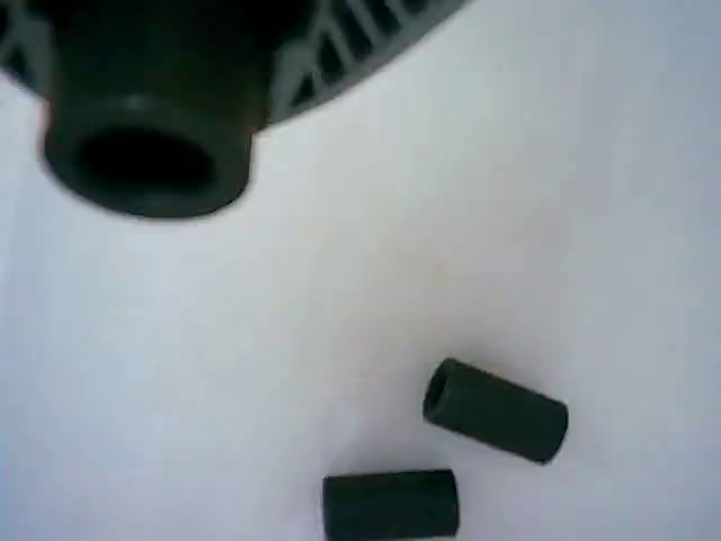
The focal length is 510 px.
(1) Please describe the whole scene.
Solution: A dark, hollow, round part attached to a ribbed grey piece reaches in from the top left. Two short dark cylinders lie on a plain, pale surface near the bottom of the photo. The picture is a little blurry.
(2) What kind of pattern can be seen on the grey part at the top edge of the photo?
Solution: It has a row of dark slots separated by lighter grey ribs.
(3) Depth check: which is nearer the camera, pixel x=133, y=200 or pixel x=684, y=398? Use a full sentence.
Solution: Of the two, pixel x=133, y=200 and pixel x=684, y=398, the one nearest the camera is pixel x=133, y=200.
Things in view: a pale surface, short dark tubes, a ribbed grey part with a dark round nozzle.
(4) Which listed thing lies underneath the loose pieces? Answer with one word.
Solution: Surface
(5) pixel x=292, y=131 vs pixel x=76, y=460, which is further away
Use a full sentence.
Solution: Looking at pixel x=292, y=131 and pixel x=76, y=460, the one further back is pixel x=292, y=131.
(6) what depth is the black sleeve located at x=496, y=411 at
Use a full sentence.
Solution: Judging by eye, the black sleeve located at x=496, y=411 is 0.238 m from the camera.
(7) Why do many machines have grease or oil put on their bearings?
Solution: Grease or oil reduces friction, so the moving parts wear less and stay cooler.
